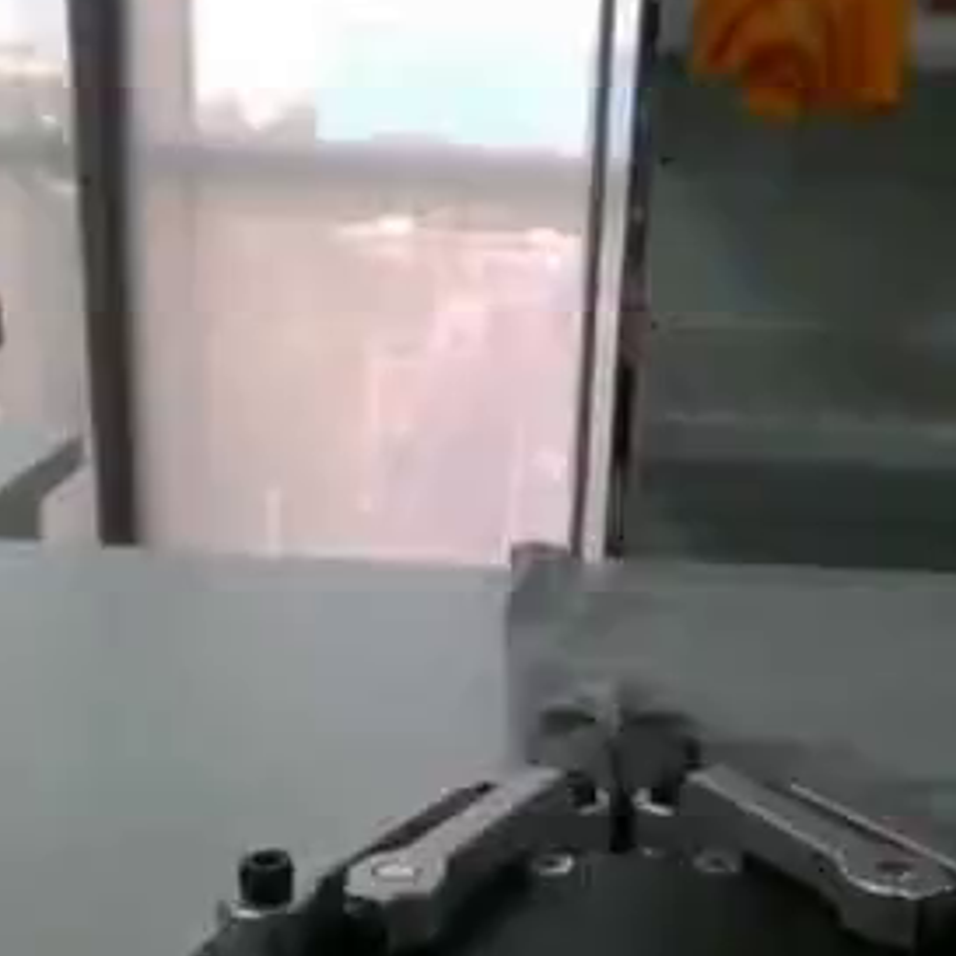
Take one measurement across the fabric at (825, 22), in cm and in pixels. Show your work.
True span ≈ 17.7 cm
Edge pixels: (698, 22), (908, 22)
Span in the image = 908 - 698 = 210 px
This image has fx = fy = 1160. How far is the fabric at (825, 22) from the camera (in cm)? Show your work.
Depth = focal length * true span / span in the image = 1160 * 17.7 / 210 = 97.8 cm
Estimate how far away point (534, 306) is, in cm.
162.6
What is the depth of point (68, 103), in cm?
160.6
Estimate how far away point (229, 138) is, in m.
1.600
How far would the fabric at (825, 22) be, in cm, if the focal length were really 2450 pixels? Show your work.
Depth = focal length * true span / span in the image = 2450 * 17.7 / 210 = 206.5 cm
